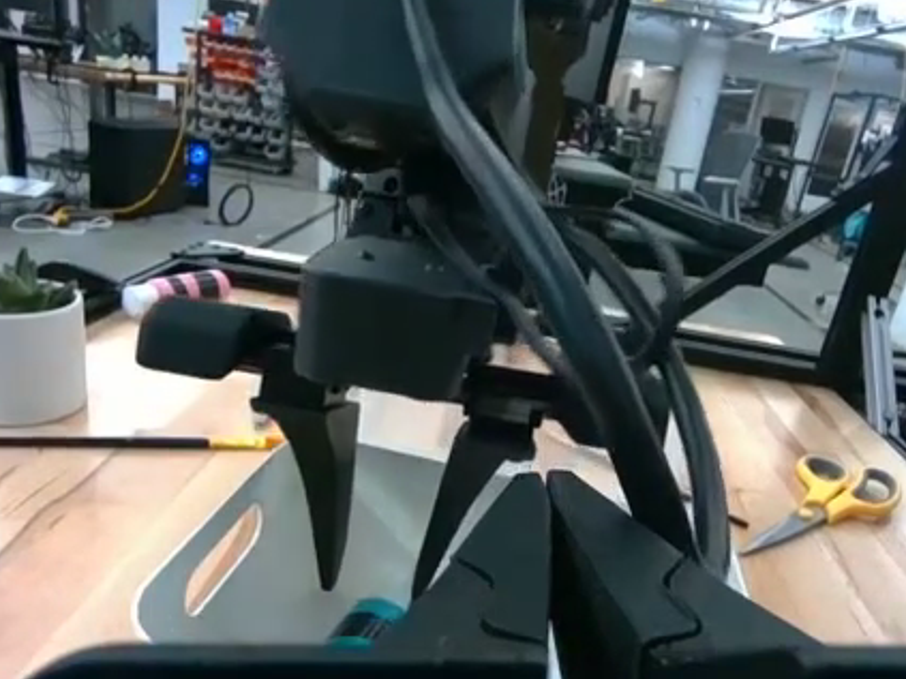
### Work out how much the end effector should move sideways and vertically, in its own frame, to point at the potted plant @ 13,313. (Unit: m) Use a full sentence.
In the end effector's frame, pointing the fingers straight at the potted plant @ 13,313 calls for a shift of 0.298 m left and 0.051 m down.

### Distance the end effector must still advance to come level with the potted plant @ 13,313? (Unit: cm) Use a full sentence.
The approach-axis offset between the TCP and the potted plant @ 13,313 is 31.1 cm.

